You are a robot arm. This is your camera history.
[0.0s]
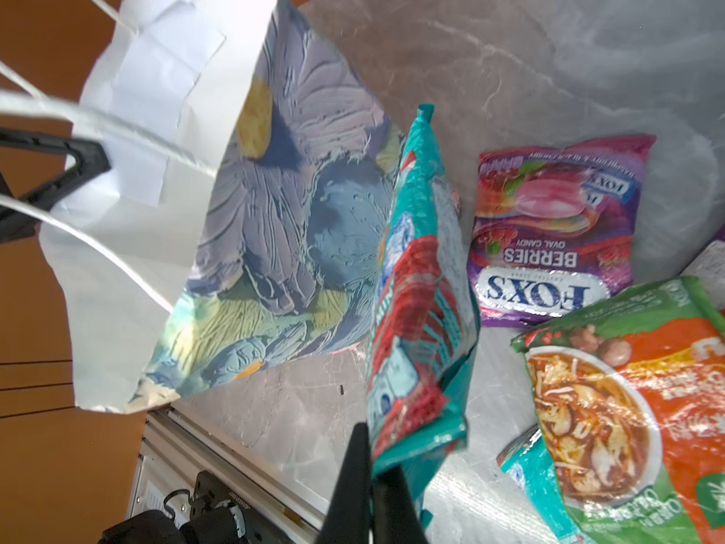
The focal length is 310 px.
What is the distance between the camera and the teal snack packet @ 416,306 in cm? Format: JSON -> {"value_cm": 7.7}
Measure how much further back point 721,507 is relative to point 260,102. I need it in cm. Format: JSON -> {"value_cm": 4.3}
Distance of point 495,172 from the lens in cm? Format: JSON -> {"value_cm": 28.2}
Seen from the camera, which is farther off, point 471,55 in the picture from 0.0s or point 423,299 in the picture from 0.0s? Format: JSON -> {"value": "point 471,55 in the picture from 0.0s"}
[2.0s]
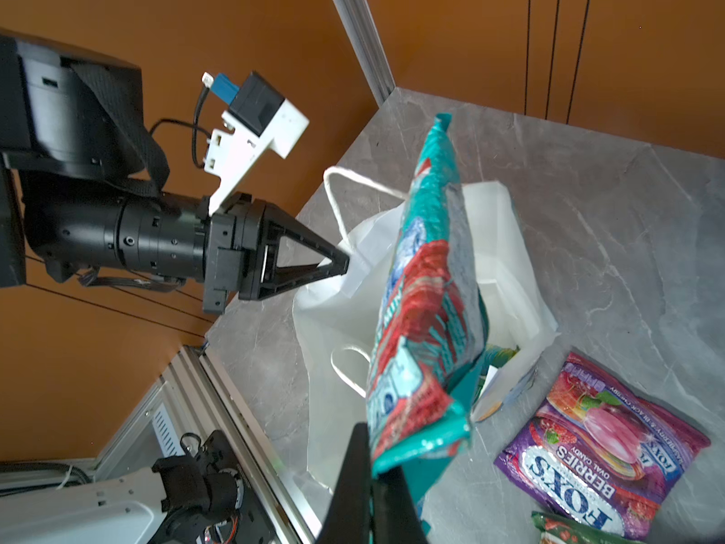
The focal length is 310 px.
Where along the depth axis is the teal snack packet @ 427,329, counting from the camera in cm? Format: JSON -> {"value_cm": 7.8}
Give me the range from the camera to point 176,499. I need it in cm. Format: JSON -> {"value_cm": 38.7}
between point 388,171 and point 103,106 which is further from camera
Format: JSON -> {"value": "point 388,171"}
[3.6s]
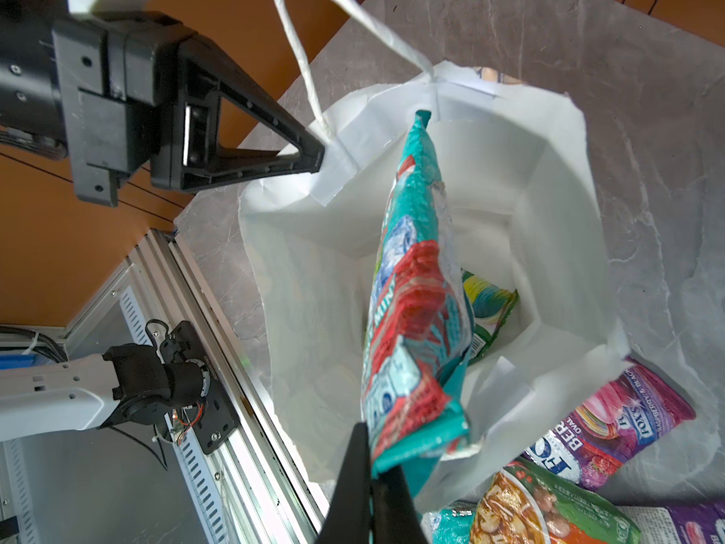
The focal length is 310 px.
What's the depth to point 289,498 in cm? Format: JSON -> {"value_cm": 42.4}
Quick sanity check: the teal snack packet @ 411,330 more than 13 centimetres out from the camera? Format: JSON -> {"value": false}
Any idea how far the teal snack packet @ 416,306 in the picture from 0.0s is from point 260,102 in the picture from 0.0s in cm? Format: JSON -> {"value_cm": 9.9}
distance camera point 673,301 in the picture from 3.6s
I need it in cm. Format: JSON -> {"value_cm": 31.3}
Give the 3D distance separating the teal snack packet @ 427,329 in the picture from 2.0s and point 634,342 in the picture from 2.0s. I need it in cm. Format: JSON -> {"value_cm": 42.9}
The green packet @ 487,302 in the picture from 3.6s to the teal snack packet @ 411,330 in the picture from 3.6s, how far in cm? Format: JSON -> {"value_cm": 29.7}
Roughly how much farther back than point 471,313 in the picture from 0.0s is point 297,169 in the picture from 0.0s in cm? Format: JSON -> {"value_cm": 6.1}
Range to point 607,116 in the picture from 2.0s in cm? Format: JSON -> {"value_cm": 45.1}
